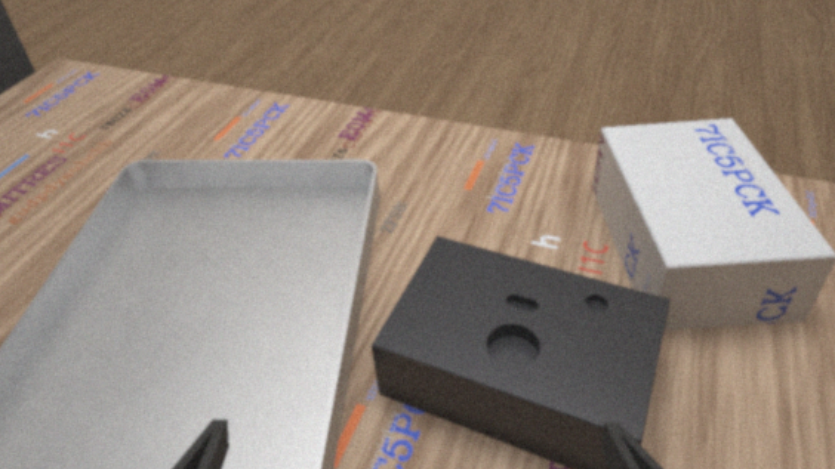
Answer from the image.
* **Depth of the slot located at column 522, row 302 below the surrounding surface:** 0.5 centimeters
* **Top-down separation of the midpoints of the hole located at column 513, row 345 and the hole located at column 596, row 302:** 4.2 centimeters
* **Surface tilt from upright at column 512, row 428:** 0 deg
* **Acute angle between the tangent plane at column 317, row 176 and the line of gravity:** 0 deg
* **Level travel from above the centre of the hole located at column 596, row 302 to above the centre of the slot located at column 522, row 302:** 3.1 centimeters
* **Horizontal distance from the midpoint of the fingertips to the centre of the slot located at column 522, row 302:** 9.8 centimeters
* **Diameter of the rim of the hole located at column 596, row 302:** 0.9 centimeters
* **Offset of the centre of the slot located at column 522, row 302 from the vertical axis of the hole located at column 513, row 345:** 2.2 centimeters
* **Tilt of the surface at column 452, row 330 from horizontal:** 0 deg
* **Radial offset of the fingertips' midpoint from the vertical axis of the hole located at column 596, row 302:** 11.3 centimeters
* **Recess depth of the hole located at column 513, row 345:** 0.8 centimeters
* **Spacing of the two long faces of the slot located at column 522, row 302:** 0.7 centimeters
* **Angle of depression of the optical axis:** 44 deg
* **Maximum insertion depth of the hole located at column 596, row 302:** 0.4 centimeters
